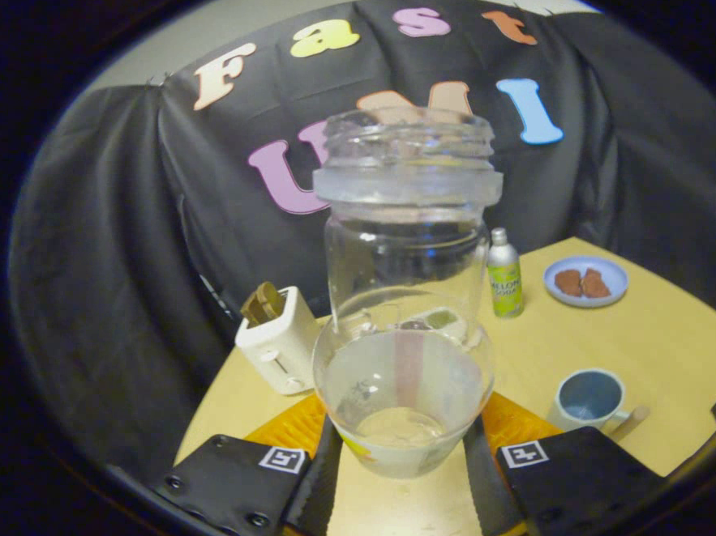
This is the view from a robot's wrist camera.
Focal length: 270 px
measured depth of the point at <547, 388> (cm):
26.1
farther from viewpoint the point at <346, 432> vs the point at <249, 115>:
point at <249, 115>
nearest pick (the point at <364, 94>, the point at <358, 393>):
point at <358, 393>
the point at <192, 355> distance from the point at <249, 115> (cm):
90.6
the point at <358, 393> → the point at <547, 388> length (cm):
34.9
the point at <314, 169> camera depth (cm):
74.5
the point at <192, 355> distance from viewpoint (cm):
69.9
